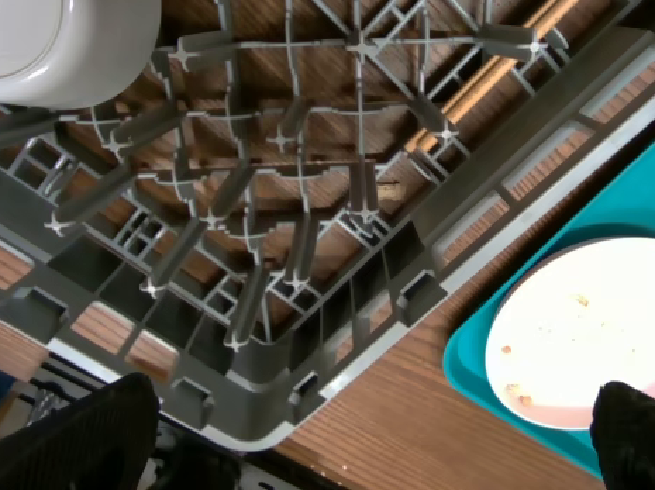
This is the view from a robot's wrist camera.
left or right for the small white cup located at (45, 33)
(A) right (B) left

B

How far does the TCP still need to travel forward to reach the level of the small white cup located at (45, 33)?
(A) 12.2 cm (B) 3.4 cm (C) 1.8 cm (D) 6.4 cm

A

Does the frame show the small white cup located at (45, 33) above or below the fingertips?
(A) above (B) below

A

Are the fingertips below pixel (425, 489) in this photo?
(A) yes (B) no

B

